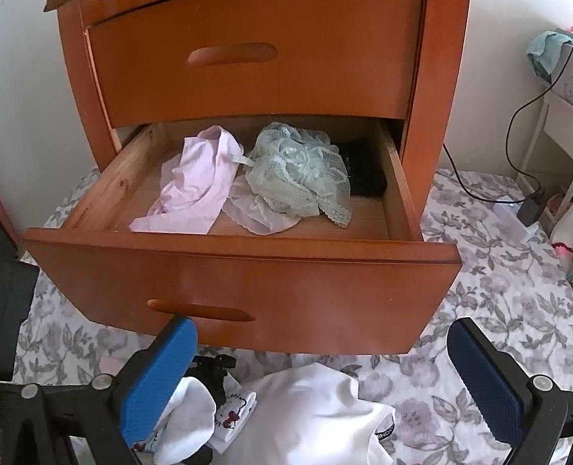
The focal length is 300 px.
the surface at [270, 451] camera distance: 240 millimeters
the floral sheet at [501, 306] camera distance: 402 millimeters
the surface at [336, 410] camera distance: 290 millimeters
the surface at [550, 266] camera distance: 439 millimeters
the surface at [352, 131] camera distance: 391 millimeters
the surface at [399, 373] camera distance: 357 millimeters
